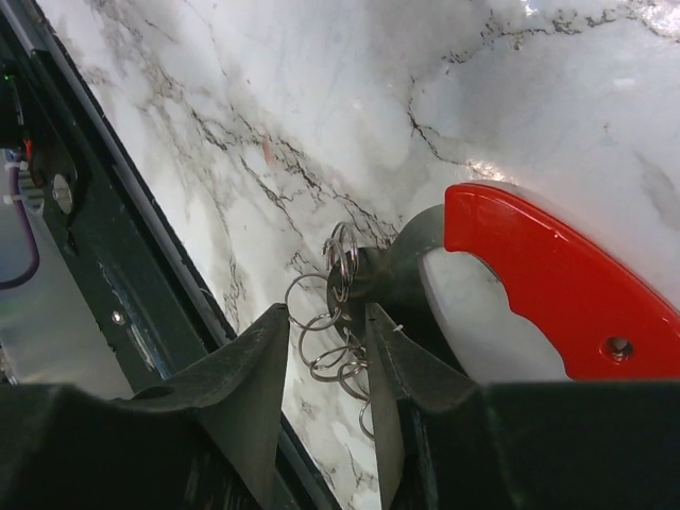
Distance of the spot at pixel (x=415, y=57) from camera < 28cm? yes
Does the camera see the spot at pixel (x=413, y=421) from a shorter distance than the spot at pixel (x=541, y=95)? yes
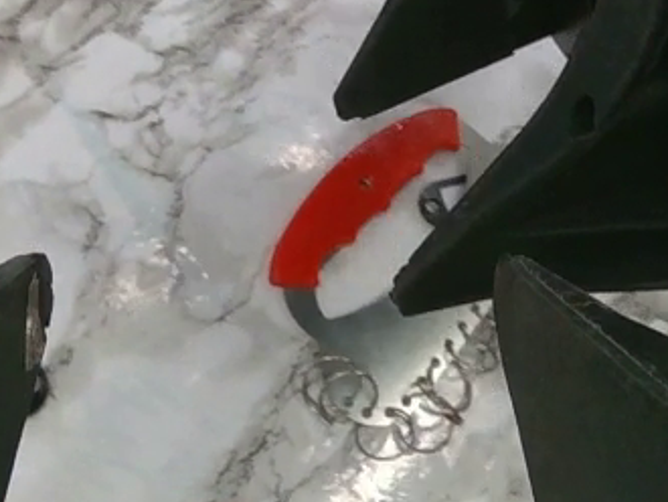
Distance of the spot at pixel (x=191, y=59) from camera < 50cm? yes
Does the camera see the spot at pixel (x=243, y=480) from a shorter distance than the spot at pixel (x=490, y=337)? yes
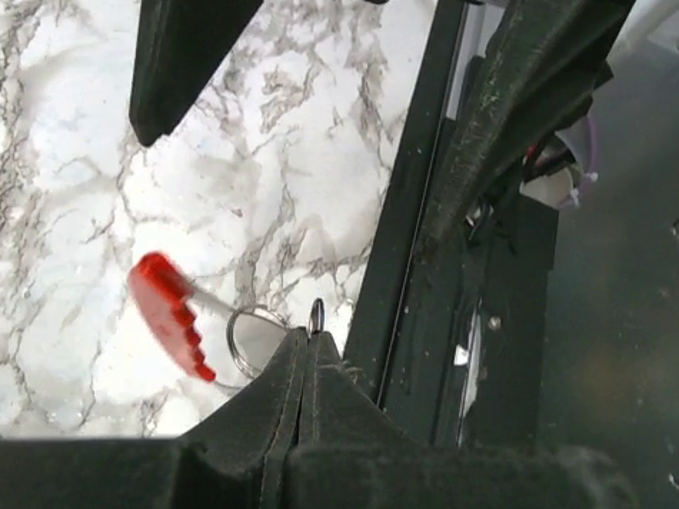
Distance of the spot at pixel (x=535, y=318) from camera < 60cm? yes
Does the camera see the spot at pixel (x=122, y=136) from a shorter distance than the spot at pixel (x=549, y=229)? yes
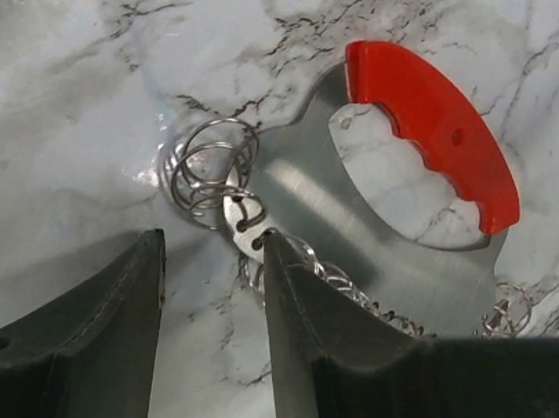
Distance of the spot at pixel (x=134, y=156) from camera < 40cm? yes
Does the camera see the spot at pixel (x=22, y=342) from a shorter distance than the spot at pixel (x=373, y=162)? yes
